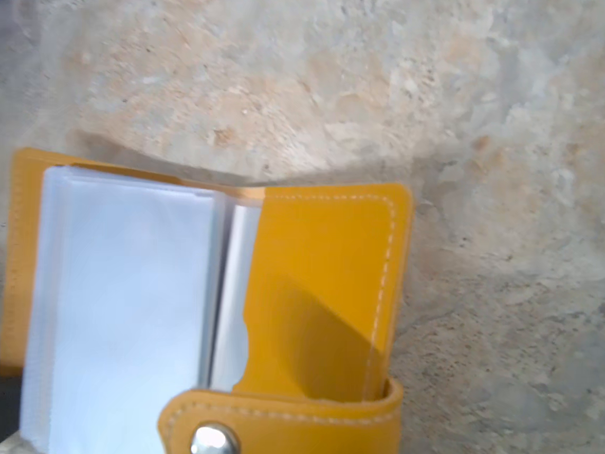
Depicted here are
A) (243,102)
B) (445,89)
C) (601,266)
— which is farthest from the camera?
(243,102)

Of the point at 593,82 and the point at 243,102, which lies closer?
the point at 593,82

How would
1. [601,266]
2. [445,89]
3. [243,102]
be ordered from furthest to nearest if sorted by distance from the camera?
[243,102]
[445,89]
[601,266]

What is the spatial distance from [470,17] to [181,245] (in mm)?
120

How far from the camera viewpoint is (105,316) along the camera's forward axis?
0.417 ft

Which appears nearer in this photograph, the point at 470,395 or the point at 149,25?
the point at 470,395

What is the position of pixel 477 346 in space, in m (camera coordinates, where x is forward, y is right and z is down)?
(0.107, 0.056, 0.036)

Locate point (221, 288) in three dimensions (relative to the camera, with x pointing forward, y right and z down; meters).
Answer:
(0.126, -0.028, 0.021)

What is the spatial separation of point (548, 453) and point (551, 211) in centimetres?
6.9

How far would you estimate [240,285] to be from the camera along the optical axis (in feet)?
0.406

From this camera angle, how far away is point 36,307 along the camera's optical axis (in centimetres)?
13.3

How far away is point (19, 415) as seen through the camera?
135mm

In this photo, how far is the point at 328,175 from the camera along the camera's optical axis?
0.430 ft

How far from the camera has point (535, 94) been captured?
0.373 ft

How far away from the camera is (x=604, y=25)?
11.1 centimetres

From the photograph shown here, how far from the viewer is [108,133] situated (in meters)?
0.164

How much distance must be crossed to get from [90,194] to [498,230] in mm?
139

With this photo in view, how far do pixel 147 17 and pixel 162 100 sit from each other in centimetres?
3.5

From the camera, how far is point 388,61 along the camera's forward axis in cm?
13.0

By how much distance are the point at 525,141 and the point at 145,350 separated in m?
0.142

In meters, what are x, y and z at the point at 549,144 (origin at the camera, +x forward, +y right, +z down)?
(0.110, 0.077, -0.024)

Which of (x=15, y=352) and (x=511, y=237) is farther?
(x=15, y=352)

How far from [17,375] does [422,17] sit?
191 mm
